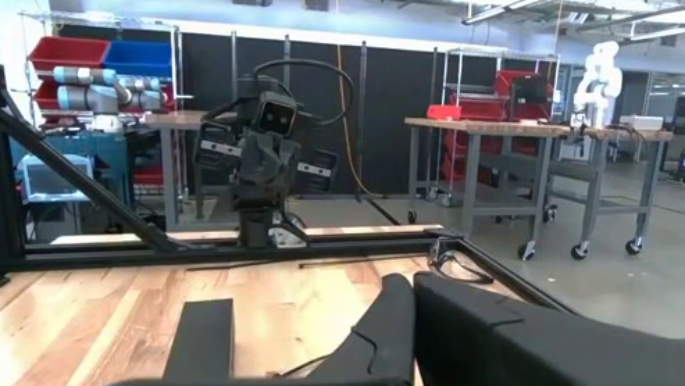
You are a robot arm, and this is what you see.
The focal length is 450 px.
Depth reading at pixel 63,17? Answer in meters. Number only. 4.12
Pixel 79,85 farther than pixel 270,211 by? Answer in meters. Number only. 1.59
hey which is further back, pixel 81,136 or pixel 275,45 pixel 275,45
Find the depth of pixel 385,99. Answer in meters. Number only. 4.47
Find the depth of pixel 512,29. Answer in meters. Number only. 5.17
